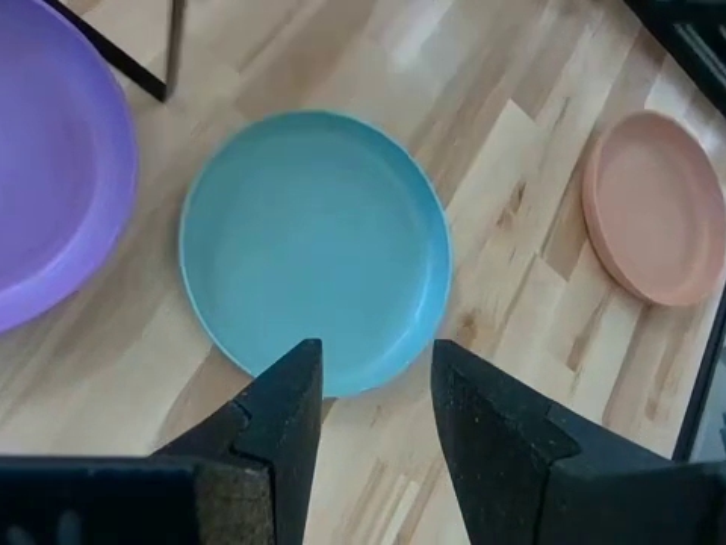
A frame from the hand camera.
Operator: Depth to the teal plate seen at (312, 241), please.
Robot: 33.0 cm, roughly.
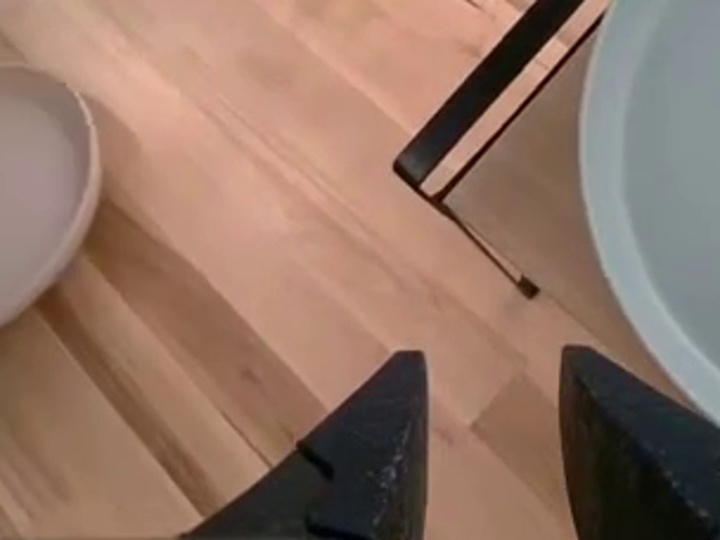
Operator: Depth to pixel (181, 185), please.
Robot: 45.3 cm, roughly.
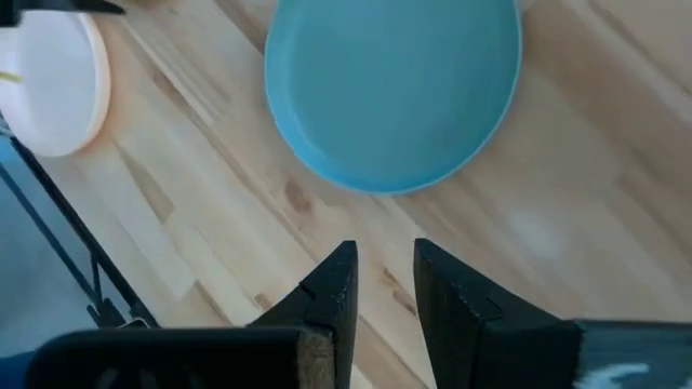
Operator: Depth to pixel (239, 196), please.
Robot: 33.5 cm, roughly.
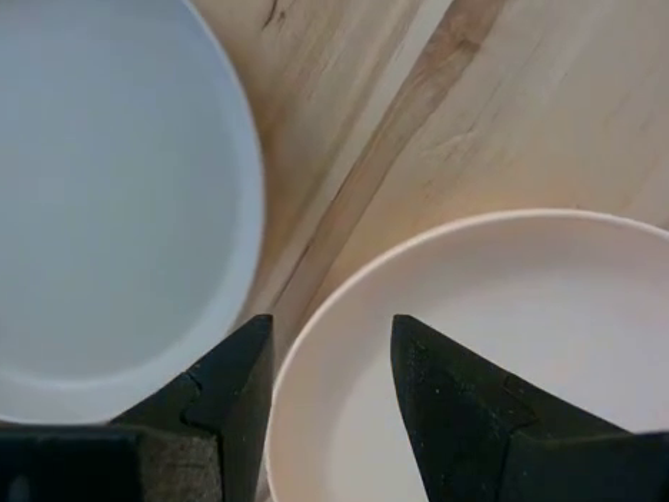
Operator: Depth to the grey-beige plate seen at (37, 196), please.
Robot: 17.2 cm, roughly.
